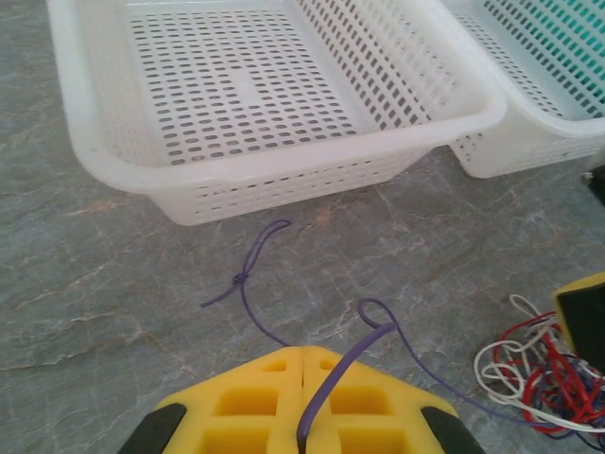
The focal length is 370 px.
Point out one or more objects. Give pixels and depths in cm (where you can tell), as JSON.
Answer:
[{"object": "grey table", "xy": [95, 312], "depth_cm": 23.1}, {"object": "purple cable", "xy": [243, 280]}]

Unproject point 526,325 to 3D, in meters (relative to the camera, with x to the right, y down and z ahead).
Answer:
(0.174, 0.075, 0.282)

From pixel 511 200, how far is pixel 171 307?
31.3 centimetres

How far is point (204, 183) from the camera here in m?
0.172

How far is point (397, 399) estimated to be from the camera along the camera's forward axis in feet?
0.216

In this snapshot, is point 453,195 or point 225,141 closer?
point 225,141

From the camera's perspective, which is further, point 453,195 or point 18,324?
point 453,195

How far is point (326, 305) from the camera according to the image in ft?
0.859

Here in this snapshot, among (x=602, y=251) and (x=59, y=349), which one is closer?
(x=59, y=349)

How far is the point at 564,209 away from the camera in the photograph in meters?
0.355

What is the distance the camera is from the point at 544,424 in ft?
0.785

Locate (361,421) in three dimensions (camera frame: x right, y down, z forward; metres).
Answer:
(0.010, 0.031, 0.060)

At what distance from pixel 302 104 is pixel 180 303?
0.706ft

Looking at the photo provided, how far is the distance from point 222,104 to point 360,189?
147 millimetres

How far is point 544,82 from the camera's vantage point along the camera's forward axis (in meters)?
0.448

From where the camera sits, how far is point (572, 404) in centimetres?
23.8

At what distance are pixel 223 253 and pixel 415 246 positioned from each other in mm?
153

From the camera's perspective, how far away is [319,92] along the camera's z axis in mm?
367
